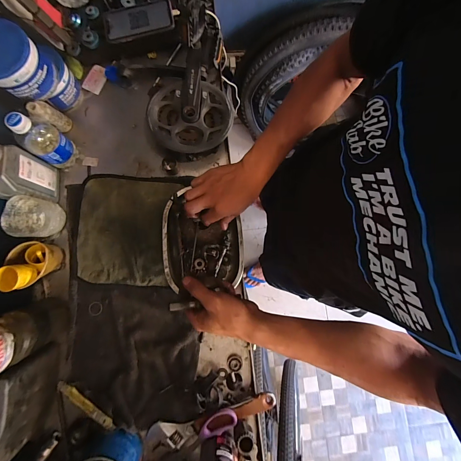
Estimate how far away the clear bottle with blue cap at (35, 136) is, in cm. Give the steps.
Endpoints: (4, 117), (75, 159)
Physical size ≈ 15.6 cm
Size in the image = √((75 − 4)² + (159 − 117)²) = 82 px
Focal length ≈ 260 px
Depth = focal length × physical size ÷ size in the image = 260 × 15.6 ÷ 82 = 49.5 cm
